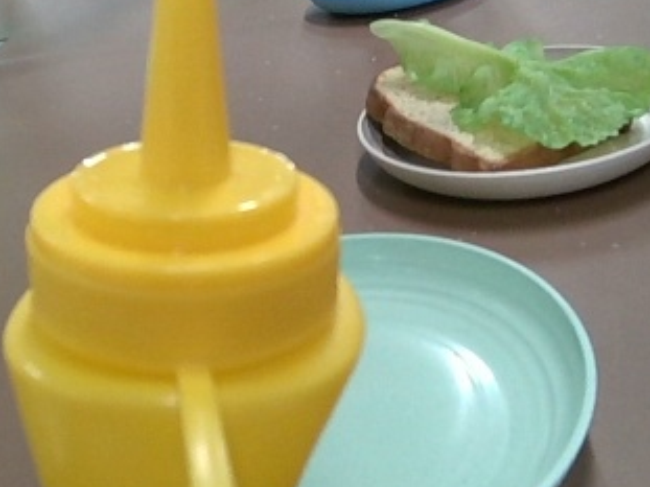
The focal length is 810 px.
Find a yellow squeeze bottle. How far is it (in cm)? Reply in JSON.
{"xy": [182, 335], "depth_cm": 8.4}
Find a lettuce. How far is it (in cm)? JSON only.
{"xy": [577, 99], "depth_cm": 45.0}
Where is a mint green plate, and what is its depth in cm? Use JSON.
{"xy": [456, 429], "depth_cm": 29.0}
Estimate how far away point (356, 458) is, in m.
0.289
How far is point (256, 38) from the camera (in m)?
0.851
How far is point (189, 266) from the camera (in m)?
0.083
